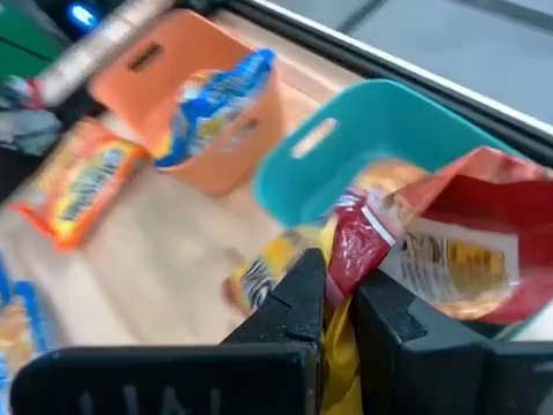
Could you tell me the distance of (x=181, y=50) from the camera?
0.457 m

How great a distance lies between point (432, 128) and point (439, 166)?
0.041 metres

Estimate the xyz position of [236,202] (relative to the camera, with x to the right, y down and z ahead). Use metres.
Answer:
(-0.040, -0.005, 0.388)

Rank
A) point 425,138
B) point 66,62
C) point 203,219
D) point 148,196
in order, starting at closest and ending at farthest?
point 425,138, point 203,219, point 148,196, point 66,62

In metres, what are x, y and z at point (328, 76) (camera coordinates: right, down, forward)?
(0.060, -0.149, 0.423)

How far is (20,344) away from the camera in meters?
0.361

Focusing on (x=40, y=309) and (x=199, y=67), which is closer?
(x=40, y=309)

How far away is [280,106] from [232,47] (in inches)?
3.78

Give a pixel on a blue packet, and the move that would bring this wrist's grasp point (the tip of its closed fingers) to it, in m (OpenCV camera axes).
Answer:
(219, 98), offset (-0.066, -0.109, 0.209)

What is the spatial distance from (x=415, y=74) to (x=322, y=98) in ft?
0.332

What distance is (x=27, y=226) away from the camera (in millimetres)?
482

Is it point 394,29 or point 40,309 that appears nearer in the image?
point 40,309

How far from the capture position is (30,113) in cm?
52.3

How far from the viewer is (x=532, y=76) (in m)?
1.270

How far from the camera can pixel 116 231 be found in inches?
16.82

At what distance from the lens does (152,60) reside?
0.452m

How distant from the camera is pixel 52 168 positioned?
1.520 feet

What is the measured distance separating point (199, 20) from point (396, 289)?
0.426 metres
